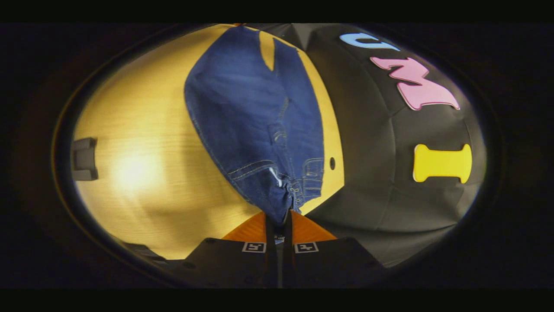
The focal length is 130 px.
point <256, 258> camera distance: 56 millimetres
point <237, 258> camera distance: 53 millimetres
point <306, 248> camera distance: 66 millimetres
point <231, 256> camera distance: 54 millimetres
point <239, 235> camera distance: 88 millimetres
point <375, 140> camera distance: 324 millimetres
